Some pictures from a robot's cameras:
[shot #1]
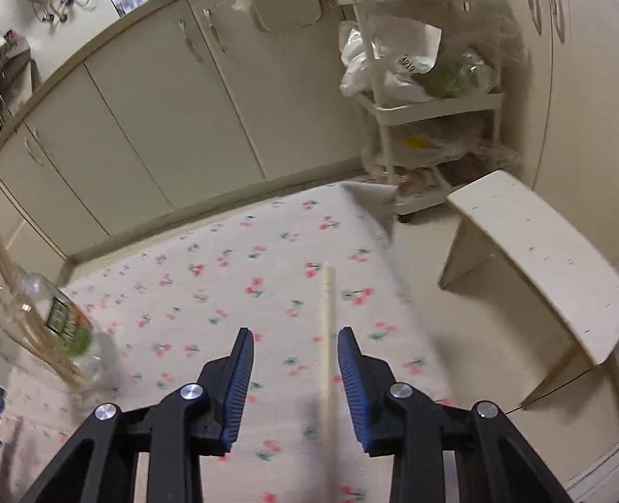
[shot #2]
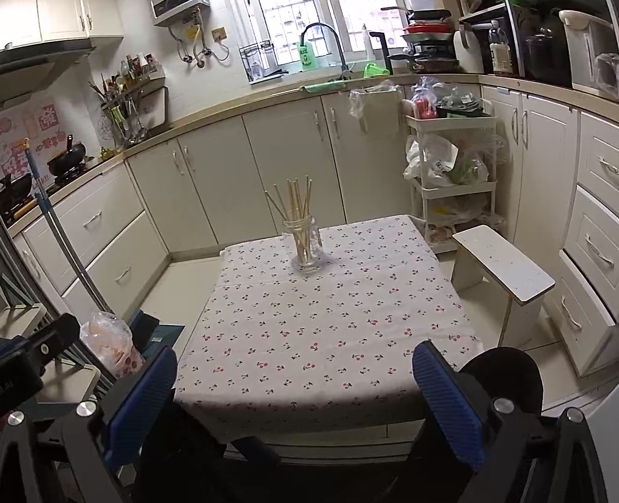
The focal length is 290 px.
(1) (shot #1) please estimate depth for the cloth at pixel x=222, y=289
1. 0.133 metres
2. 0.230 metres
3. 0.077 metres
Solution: 2. 0.230 metres
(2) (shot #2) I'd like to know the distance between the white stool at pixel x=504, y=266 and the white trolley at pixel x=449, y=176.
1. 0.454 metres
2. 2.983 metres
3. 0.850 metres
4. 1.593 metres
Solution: 1. 0.454 metres
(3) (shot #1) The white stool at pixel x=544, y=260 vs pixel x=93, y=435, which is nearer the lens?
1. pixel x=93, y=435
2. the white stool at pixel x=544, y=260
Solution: 1. pixel x=93, y=435
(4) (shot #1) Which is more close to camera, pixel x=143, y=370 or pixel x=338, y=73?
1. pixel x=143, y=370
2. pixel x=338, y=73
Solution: 1. pixel x=143, y=370
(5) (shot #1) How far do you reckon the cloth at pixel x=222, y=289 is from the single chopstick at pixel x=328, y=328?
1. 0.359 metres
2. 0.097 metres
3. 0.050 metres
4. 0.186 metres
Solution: 2. 0.097 metres
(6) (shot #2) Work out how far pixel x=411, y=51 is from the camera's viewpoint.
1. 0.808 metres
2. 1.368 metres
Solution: 2. 1.368 metres
